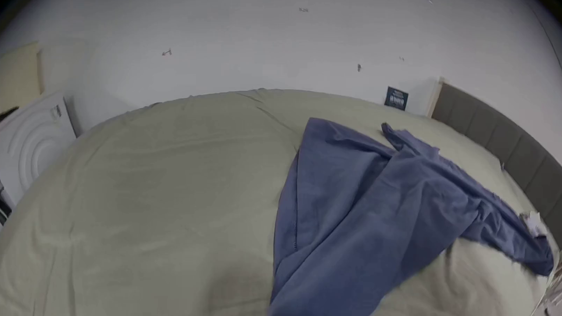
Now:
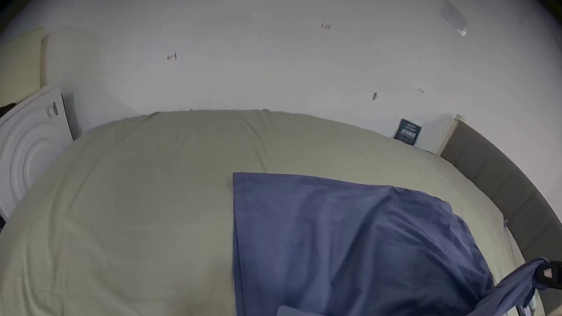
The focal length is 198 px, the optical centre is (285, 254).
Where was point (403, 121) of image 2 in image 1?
[390, 89]
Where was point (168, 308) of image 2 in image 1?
[191, 185]
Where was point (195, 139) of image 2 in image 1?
[202, 106]
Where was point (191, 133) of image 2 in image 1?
[197, 104]
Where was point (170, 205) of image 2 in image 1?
[189, 135]
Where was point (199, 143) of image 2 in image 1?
[206, 107]
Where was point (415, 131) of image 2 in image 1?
[403, 98]
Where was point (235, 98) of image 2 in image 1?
[230, 82]
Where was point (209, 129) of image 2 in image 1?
[213, 100]
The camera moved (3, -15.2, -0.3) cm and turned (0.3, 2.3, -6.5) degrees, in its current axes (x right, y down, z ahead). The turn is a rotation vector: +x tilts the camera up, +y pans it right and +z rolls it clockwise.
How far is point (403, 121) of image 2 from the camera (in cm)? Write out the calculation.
Match in image 1: (390, 89)
Lens distortion: too large to triangulate
Depth: about 84.5 cm
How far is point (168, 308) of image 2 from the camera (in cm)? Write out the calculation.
Match in image 1: (191, 185)
Lens distortion: too large to triangulate
Depth: about 20.0 cm
